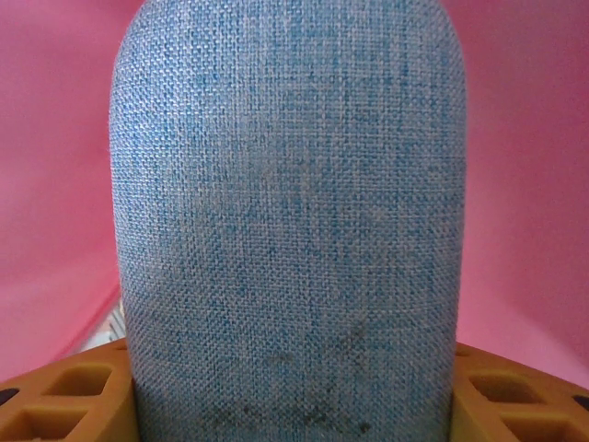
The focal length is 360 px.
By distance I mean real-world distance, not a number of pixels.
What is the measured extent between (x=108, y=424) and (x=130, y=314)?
1.8 cm

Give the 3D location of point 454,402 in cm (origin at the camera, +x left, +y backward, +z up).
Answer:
(-2.7, -6.1, -3.1)

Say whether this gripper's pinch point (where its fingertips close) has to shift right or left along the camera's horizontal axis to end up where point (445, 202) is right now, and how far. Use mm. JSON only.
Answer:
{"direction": "right", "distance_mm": 24}

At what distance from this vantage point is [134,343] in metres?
0.065

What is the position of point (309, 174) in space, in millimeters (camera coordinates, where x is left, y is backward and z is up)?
(-2, -58, 7)

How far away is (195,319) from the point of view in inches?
2.38

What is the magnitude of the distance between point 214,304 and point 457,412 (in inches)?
1.77

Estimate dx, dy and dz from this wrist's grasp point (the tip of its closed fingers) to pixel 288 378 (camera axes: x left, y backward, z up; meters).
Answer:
(0.002, 0.034, 0.009)

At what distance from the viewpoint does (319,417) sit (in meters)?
0.060

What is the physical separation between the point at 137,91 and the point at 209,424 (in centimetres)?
5.8

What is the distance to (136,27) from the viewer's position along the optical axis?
62 mm

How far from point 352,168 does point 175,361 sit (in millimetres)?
44

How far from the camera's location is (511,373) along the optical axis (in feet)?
0.224

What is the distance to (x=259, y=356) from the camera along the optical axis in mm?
60

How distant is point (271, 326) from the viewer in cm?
6.0

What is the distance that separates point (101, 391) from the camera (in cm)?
6.6

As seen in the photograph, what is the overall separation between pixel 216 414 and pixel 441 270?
0.046 m

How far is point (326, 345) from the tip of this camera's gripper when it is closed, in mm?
37

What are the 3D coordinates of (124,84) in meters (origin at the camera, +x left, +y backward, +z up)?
(0.030, -0.062, 0.024)

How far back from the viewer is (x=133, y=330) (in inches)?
2.55
